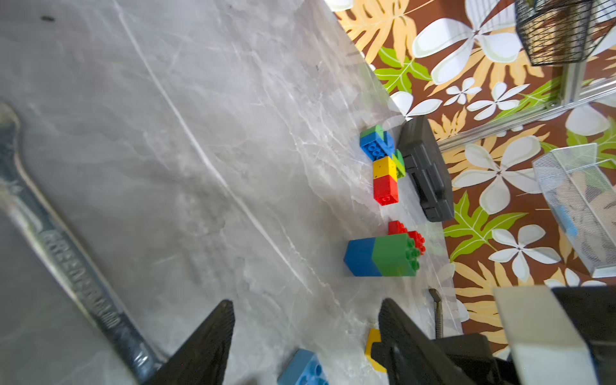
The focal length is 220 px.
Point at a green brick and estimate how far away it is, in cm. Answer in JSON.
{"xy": [394, 253], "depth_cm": 23.6}
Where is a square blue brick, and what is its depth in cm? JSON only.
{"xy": [375, 147], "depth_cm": 39.0}
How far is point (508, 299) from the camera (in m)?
0.10
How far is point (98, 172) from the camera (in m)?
0.12
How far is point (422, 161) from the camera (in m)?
0.52
